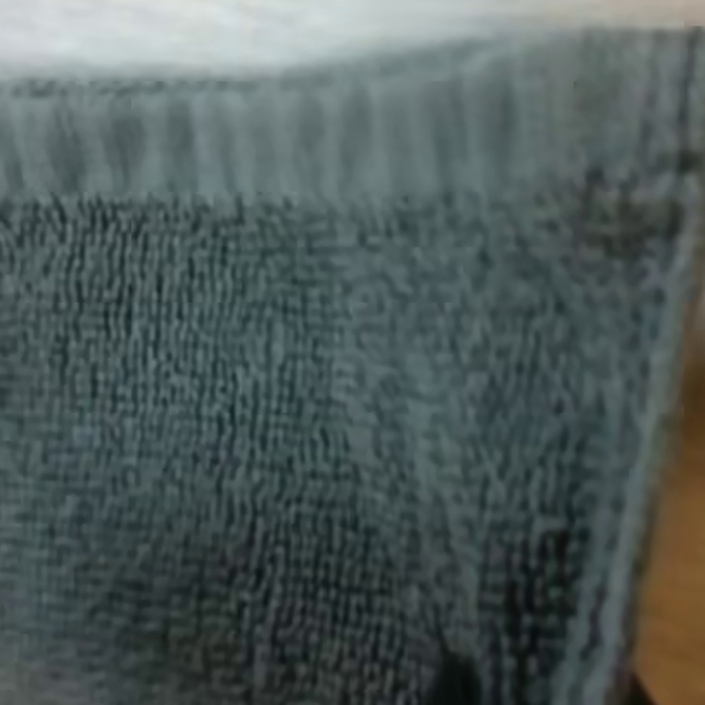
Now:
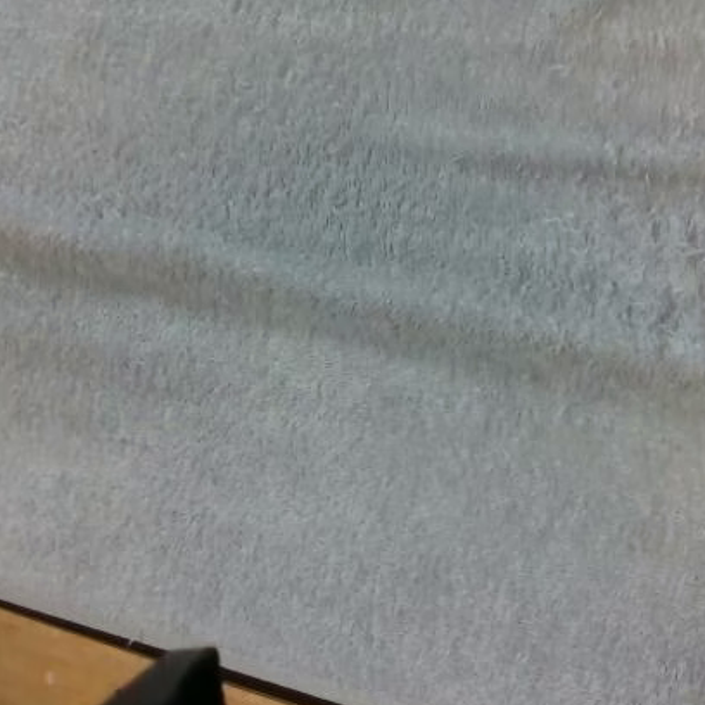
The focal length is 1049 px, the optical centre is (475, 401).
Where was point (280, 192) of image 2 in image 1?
out of view
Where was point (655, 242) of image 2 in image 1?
out of view
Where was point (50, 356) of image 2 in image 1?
out of view
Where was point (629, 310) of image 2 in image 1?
out of view
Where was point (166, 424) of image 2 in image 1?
out of view
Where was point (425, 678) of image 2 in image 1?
out of view
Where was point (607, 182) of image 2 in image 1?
out of view
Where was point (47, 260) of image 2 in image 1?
out of view
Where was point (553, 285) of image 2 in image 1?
out of view
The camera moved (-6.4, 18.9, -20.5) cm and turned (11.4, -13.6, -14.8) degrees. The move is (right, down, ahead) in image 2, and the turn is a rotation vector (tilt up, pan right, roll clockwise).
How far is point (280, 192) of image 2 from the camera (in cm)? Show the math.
Same point in image 1: out of view, so can't triangulate
Estimated depth ≈ 42.6 cm
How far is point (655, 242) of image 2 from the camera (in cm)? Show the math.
Same point in image 1: out of view, so can't triangulate
Estimated depth ≈ 36.6 cm
